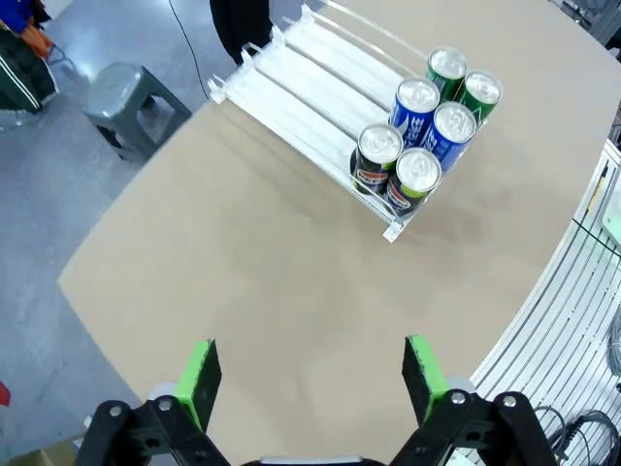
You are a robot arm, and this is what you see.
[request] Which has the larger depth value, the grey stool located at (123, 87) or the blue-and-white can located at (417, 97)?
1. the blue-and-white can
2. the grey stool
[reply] 2
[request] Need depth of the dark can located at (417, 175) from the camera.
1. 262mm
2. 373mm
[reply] 2
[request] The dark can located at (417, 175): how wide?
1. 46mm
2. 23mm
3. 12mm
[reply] 1
